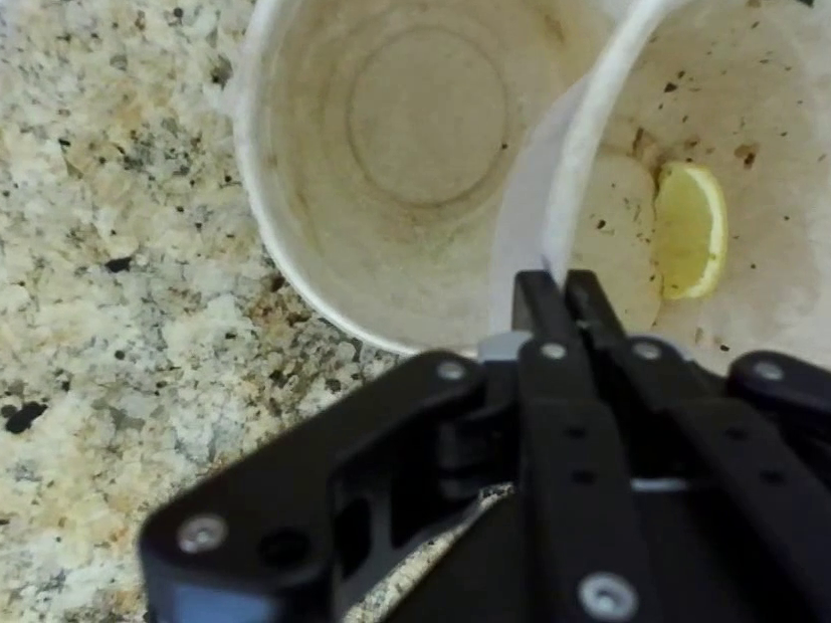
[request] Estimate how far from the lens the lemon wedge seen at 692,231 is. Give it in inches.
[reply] 9.4 inches
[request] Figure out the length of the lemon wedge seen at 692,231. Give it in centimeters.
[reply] 4.4 centimeters
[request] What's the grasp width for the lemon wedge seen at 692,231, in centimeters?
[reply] 2.3 centimeters
